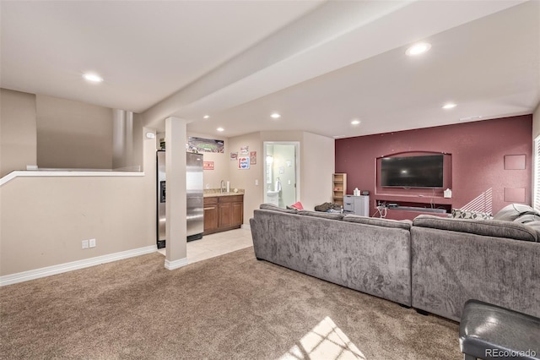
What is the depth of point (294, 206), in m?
4.13
